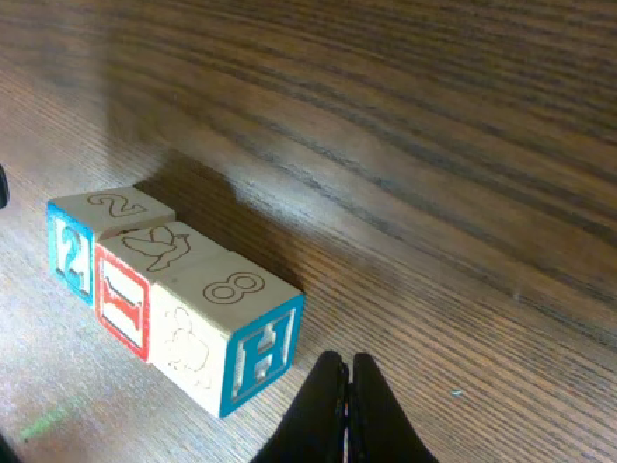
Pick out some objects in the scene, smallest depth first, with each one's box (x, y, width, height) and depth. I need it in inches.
1. white alphabet block: [150, 253, 154, 164]; 4.5 in
2. white alphabet block: [95, 222, 132, 140]; 5.2 in
3. white alphabet block: [48, 187, 127, 119]; 5.7 in

